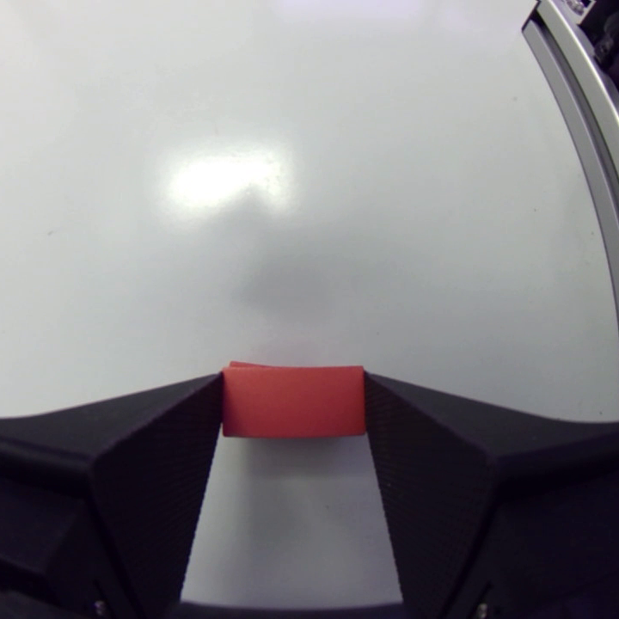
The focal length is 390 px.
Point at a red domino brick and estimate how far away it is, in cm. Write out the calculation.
Pixel: (292, 401)
Edge pixels: (294, 366), (294, 438)
Span in the image = 438 - 366 = 72 px
Actual span ≈ 2.7 cm
Depth = focal length × actual span / span in the image = 390 × 2.7 / 72 = 14.6 cm
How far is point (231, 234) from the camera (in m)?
0.15
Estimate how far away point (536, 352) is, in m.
0.14
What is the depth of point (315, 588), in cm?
11.8
